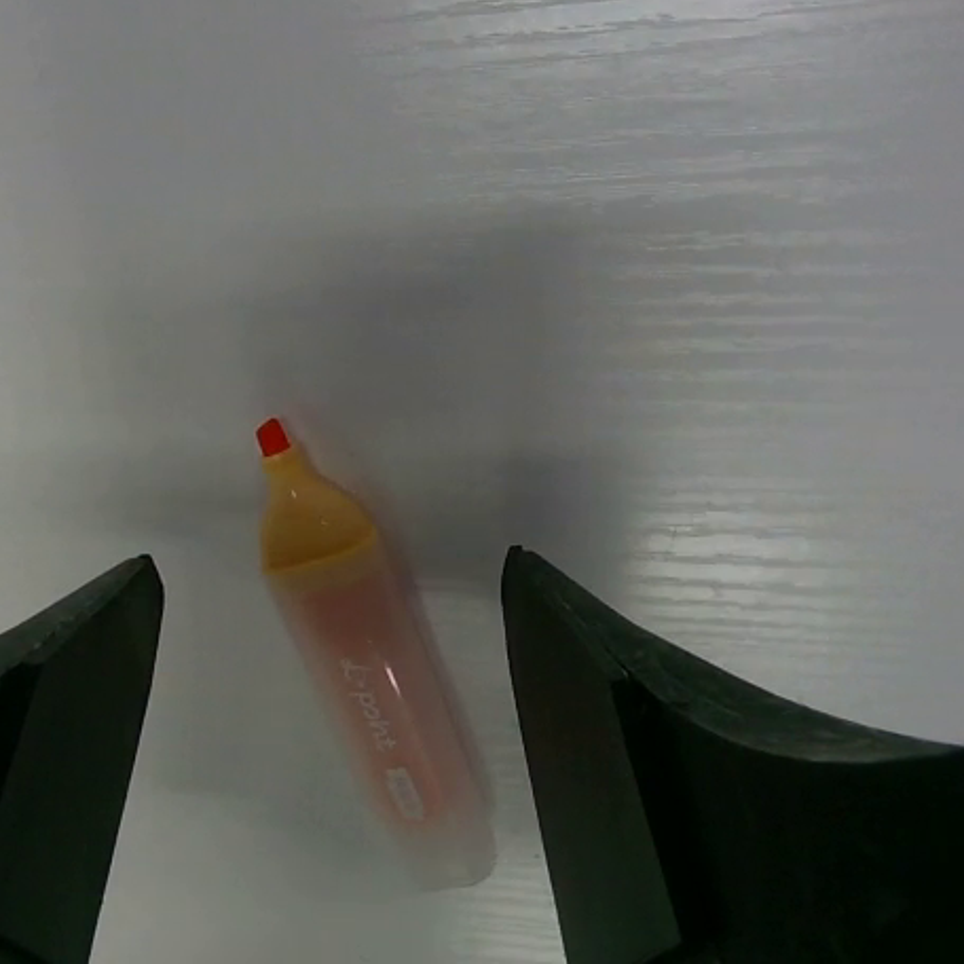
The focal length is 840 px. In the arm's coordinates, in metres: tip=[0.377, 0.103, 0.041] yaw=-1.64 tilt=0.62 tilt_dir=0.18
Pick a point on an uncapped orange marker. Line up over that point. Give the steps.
Uncapped orange marker: pixel (371, 669)
Spot straight below the gripper: (336, 558)
Error right in the image ≈ 0.007 m
Error up in the image ≈ -0.024 m
Image right, in the arm's axes = (cos(yaw), sin(yaw)) = (cos(-1.64), sin(-1.64)) = (-0.069, -0.998)
Image up, in the arm's axes = (-sin(yaw), cos(yaw)) = (0.998, -0.069)
Move = error right × image right + error up × image up = 0.007 × (-0.069, -0.998) + (-0.024) × (0.998, -0.069) = (-0.024, -0.005) m
New position = tip + move = (0.377, 0.103) + (-0.024, -0.005) = (0.353, 0.098) m
Length of the move = √((-0.024)² + (-0.005)²) = 0.025 m
Lined up before the move (within 0.02 m)? 0.025 ≥ 0.02, so no
